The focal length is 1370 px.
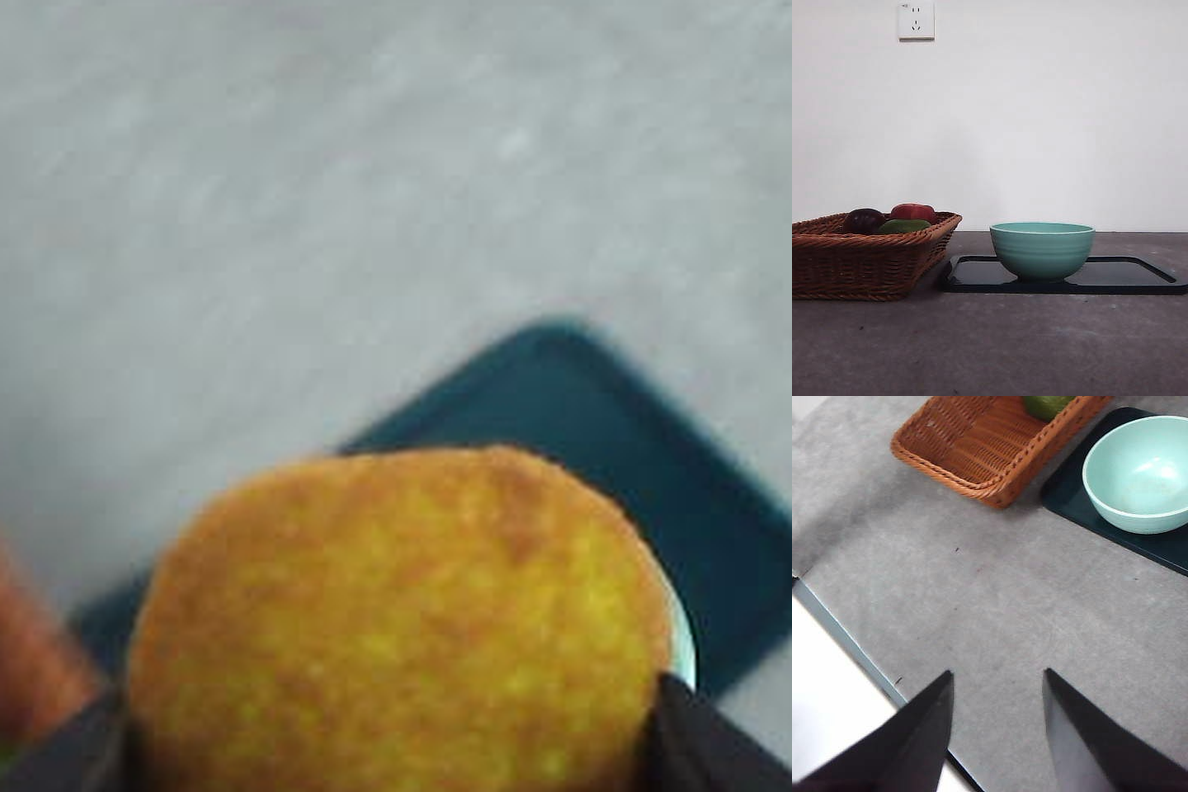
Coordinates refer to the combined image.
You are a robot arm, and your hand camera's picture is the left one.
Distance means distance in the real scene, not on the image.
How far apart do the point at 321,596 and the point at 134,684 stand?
0.063ft

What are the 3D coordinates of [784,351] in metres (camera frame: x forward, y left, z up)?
(0.593, -0.168, 0.019)

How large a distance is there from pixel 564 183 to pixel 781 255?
10.4 centimetres

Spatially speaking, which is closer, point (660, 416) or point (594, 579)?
point (594, 579)

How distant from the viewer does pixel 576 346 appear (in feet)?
1.885

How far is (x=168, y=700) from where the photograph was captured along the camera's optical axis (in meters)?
0.111

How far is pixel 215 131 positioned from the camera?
2.044 feet

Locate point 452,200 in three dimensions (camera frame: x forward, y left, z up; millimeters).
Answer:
(618, -25, 88)

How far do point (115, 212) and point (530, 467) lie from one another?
494 millimetres

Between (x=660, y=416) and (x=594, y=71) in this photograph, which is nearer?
(x=660, y=416)

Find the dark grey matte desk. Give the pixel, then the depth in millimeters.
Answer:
[312,152], 624 millimeters

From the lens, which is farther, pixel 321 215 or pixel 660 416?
pixel 321 215

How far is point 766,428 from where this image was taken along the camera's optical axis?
570 mm

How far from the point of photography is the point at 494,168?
2.071ft

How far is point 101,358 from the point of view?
1.803ft

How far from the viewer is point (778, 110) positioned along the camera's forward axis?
2.211 ft

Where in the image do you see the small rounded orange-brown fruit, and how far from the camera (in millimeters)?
(400,739), 102 millimeters

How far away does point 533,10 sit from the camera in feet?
2.274

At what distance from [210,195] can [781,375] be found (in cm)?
25.9
